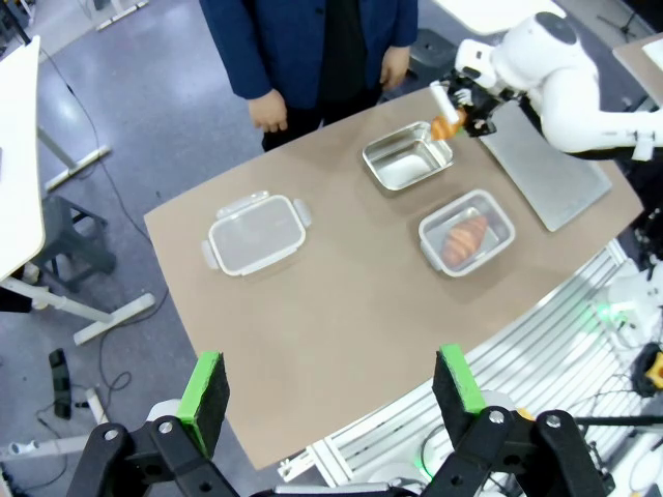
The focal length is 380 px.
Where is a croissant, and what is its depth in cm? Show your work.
Pixel: (463, 238)
Edge pixels: (452, 227), (476, 250)
Apparent span = √((476 - 452)² + (250 - 227)²) = 33 px
Actual span ≈ 6.8 cm
Distance = focal length × actual span / apparent span = 380 × 6.8 / 33 = 78.3 cm
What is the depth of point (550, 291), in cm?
73.5
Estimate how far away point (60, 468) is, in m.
1.323
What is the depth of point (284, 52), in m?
0.704
